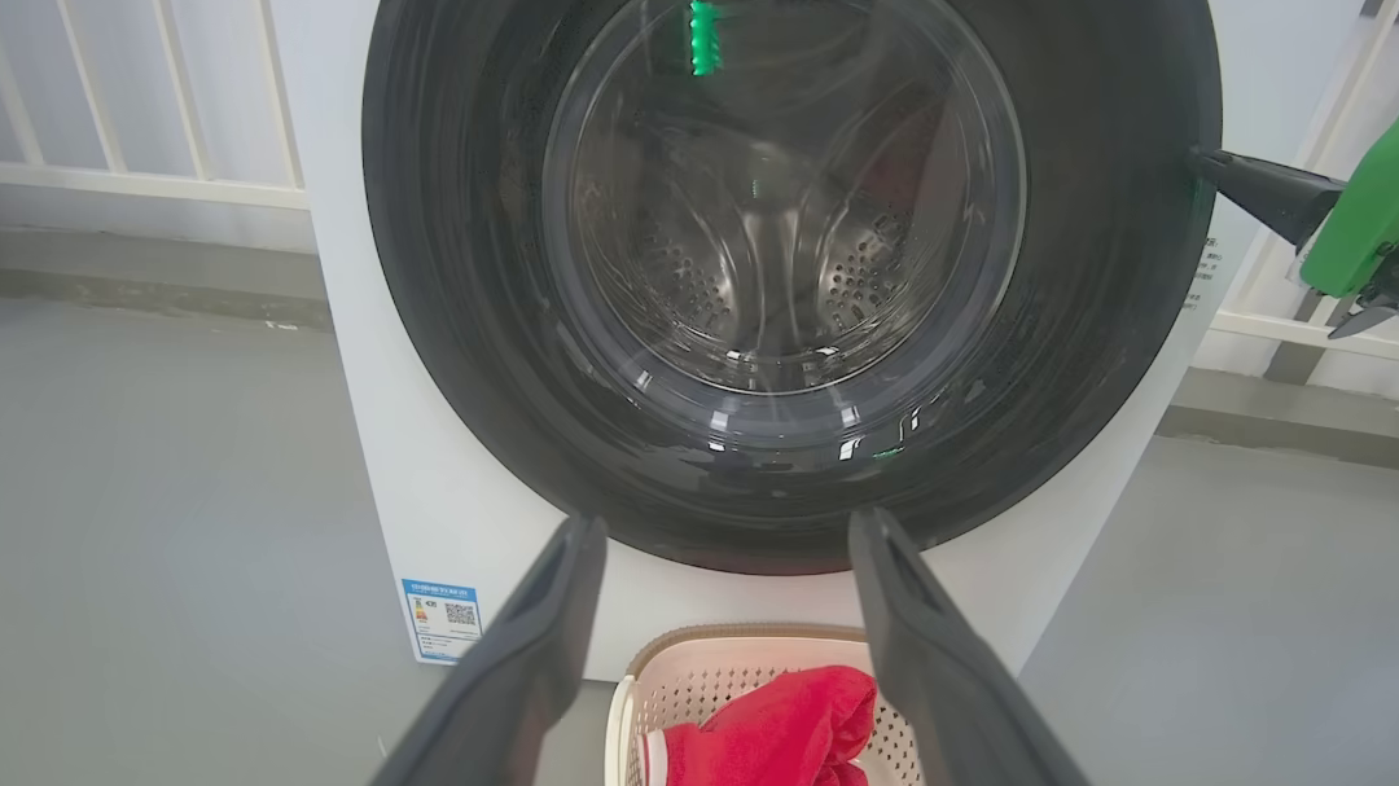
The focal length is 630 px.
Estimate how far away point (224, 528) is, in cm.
82.3
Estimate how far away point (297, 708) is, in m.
0.619
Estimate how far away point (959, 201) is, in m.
0.395
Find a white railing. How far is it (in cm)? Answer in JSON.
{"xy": [92, 181], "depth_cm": 132.6}
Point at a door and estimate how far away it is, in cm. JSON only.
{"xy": [728, 528], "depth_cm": 48.5}
